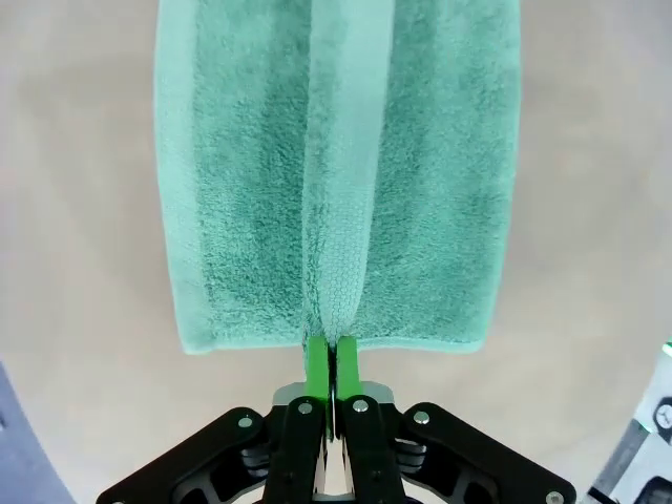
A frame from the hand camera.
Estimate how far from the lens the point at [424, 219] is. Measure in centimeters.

Measured from the camera, the point at [424, 219] is 18.9 centimeters away.

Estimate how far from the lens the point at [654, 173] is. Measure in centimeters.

Measured from the camera, the point at [654, 173] is 21.1 centimeters away.

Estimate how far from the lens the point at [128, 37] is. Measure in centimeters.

Measured from the camera, the point at [128, 37] is 14.2 centimeters away.

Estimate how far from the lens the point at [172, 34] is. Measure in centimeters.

Measured from the camera, the point at [172, 34] is 14.5 centimeters away.

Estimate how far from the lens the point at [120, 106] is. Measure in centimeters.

Measured from the camera, the point at [120, 106] is 15.3 centimeters away.

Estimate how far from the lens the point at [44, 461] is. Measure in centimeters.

Measured from the camera, the point at [44, 461] is 23.4 centimeters away.

